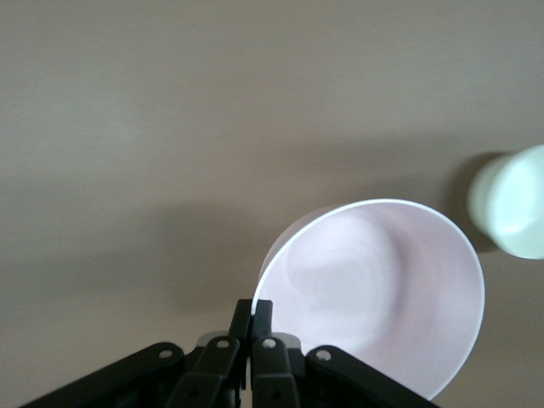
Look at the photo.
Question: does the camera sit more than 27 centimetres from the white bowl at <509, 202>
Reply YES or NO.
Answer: YES

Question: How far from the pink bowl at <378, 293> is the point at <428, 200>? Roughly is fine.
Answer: approximately 21 centimetres

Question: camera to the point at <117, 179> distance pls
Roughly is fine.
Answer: approximately 33 centimetres

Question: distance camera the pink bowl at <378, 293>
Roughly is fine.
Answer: approximately 21 centimetres

